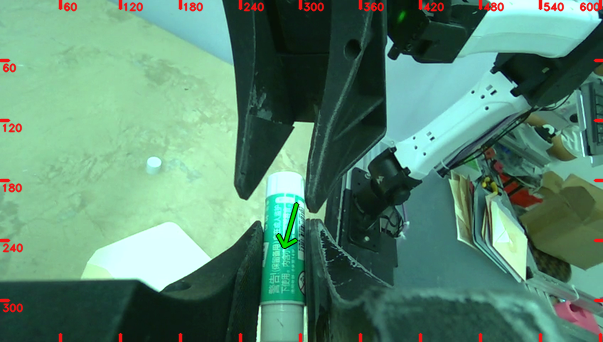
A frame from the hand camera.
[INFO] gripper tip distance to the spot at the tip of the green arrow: 21 mm
